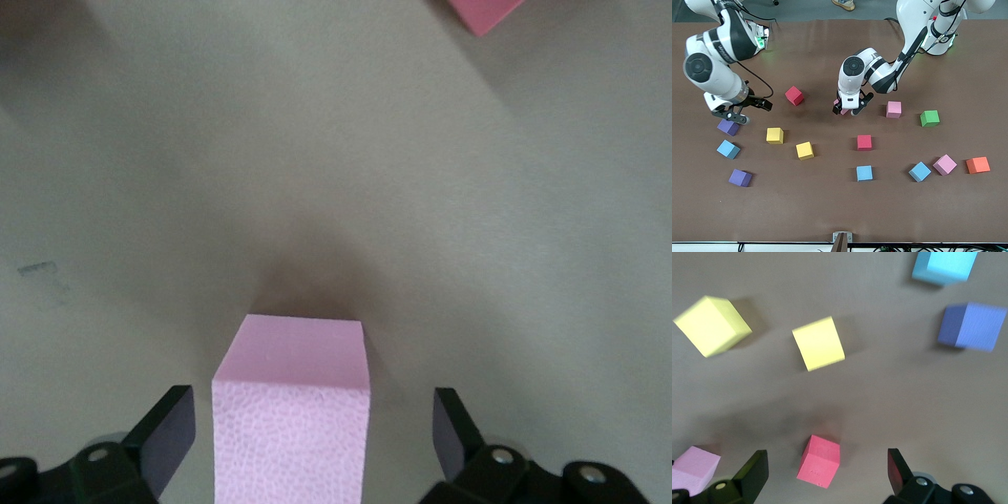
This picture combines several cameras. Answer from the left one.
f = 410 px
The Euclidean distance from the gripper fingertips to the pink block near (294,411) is 0.017m.
